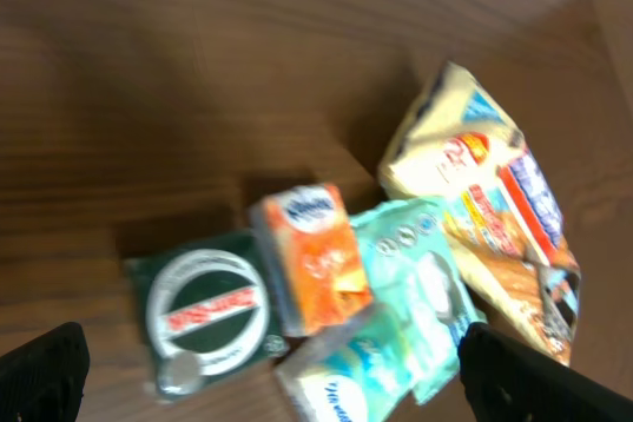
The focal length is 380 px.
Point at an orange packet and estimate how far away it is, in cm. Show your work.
Pixel: (299, 217)
Endpoints: (291, 190), (331, 324)
Apparent size = sqrt((331 - 291)^2 + (324 - 190)^2) = 140 px
Actual size ≈ 7.2 cm
Depth = focal length * actual size / apparent size = 380 * 7.2 / 140 = 19.5 cm
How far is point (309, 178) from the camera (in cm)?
24.7
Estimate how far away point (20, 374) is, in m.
0.07
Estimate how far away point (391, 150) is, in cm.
23.1
